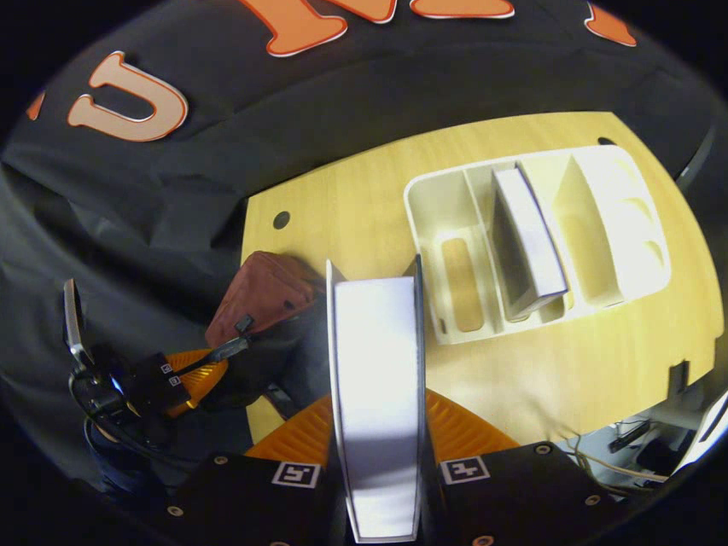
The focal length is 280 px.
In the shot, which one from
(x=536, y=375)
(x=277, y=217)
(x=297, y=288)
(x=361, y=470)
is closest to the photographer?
(x=361, y=470)

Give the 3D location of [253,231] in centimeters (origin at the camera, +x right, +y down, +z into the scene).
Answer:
(-31.6, -13.6, 73.8)

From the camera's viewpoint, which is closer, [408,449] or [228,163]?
[408,449]

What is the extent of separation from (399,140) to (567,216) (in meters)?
0.451

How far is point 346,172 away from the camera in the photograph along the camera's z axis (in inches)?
26.04

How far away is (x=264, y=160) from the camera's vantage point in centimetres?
59.4

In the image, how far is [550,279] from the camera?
19.2 centimetres

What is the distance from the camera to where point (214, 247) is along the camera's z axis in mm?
729

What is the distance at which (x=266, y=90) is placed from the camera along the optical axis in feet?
1.158

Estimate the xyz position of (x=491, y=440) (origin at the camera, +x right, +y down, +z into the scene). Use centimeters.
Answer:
(5.0, 7.5, 8.0)

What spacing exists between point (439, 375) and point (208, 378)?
0.368 meters

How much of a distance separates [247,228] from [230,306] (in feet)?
1.054

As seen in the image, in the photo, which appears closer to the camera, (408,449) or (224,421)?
(408,449)

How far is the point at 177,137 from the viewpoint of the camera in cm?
41.4

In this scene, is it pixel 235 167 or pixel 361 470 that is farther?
pixel 235 167

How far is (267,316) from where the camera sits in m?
0.512

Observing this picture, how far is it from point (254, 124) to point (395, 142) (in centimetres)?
35.2

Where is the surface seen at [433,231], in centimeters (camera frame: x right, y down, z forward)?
(12.4, -8.5, 47.9)

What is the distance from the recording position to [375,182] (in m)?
0.615

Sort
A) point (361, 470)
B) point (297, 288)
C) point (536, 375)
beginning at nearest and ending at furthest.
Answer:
point (361, 470)
point (536, 375)
point (297, 288)

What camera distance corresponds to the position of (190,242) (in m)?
0.654

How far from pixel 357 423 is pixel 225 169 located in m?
0.688

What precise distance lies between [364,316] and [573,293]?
44.8 centimetres
